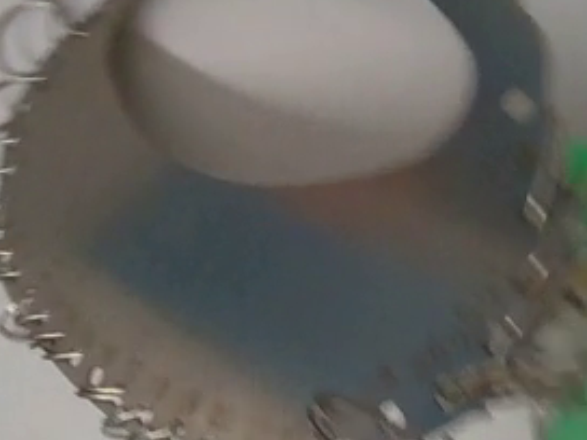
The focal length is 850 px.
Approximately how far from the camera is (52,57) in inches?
9.19

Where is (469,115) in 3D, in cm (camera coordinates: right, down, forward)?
(3.8, -2.2, 18.3)

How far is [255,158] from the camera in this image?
0.682 ft

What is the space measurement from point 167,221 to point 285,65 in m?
0.049

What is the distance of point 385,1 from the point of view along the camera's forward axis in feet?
0.640

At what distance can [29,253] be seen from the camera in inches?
8.16

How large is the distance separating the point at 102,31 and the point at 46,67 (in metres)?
0.020

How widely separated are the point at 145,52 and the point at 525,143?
0.104 meters

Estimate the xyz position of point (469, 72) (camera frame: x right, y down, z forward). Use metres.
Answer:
(0.038, -0.032, 0.186)

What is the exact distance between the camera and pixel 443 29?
0.619 ft

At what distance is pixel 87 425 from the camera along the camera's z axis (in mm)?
228

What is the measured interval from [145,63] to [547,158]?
0.355 ft

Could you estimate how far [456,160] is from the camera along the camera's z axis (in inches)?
6.99

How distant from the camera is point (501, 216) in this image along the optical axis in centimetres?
16.0

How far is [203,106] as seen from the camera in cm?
21.5

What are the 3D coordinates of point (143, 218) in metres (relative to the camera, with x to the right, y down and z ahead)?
(-0.034, 0.000, 0.193)
